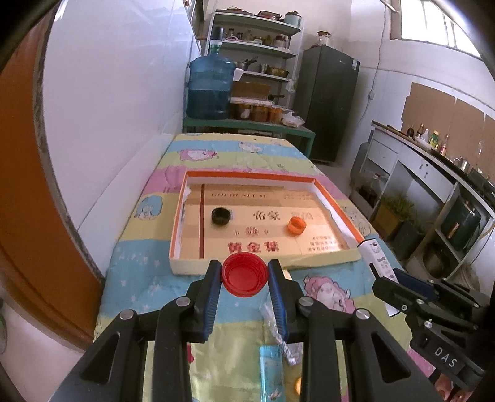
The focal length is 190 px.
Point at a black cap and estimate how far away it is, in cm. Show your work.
Location: (220, 215)
Edges: (211, 218), (231, 215)
Apparent span = sqrt((231 - 211)^2 + (218 - 215)^2) = 20 px
Actual span: about 3.3 cm
Depth = focal length * actual span / apparent span = 190 * 3.3 / 20 = 31.4 cm
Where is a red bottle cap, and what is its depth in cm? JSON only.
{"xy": [244, 274], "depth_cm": 12.3}
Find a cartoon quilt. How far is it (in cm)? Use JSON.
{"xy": [148, 278], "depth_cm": 20.8}
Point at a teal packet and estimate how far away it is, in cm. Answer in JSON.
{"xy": [272, 368], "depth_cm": 14.0}
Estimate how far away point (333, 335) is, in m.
0.055
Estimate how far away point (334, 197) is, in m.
0.443
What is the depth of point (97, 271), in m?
0.184
